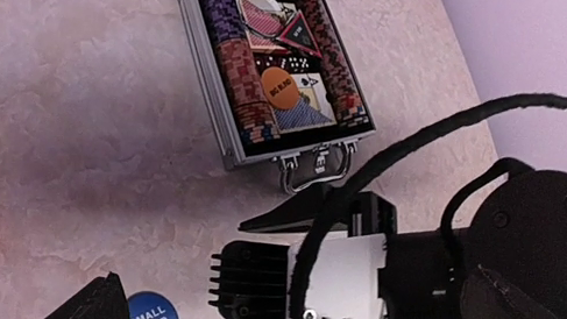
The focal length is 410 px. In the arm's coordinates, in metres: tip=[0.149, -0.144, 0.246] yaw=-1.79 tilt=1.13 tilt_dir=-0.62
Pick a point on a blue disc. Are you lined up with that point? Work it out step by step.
Blue disc: pixel (154, 318)
Where the gripper would land if lowered straight down: (87, 297)
Gap right in the image ≈ 0.056 m
Gap up in the image ≈ -0.010 m
Image right, in the arm's axes = (cos(yaw), sin(yaw)) = (cos(-1.79), sin(-1.79)) = (-0.217, -0.976)
Image up, in the arm's axes = (-sin(yaw), cos(yaw)) = (0.976, -0.217)
Move = gap right * image right + gap up * image up = 0.056 * (-0.217, -0.976) + (-0.010) * (0.976, -0.217) = (-0.022, -0.052) m
New position = tip + move = (0.149, -0.144) + (-0.022, -0.052) = (0.127, -0.196) m
Distance to move = sqrt((-0.022)^2 + (-0.052)^2) = 0.056 m
Lined up (within 0.02 m)? 0.056 >= 0.02, so no
